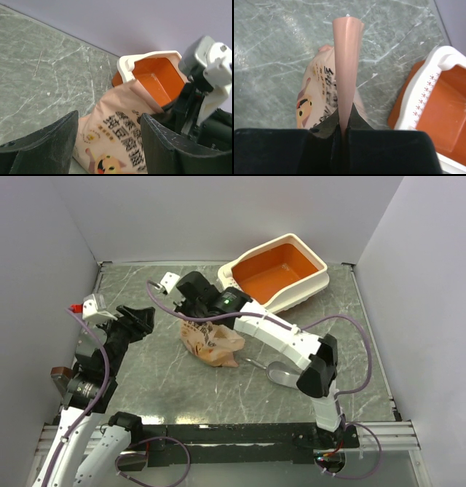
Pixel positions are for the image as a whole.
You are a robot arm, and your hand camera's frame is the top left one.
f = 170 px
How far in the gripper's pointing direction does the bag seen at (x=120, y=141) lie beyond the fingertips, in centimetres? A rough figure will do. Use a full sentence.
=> Along the tool axis, the bag seen at (x=120, y=141) sits beyond the tool tip by 6 centimetres.
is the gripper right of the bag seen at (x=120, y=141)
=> No.
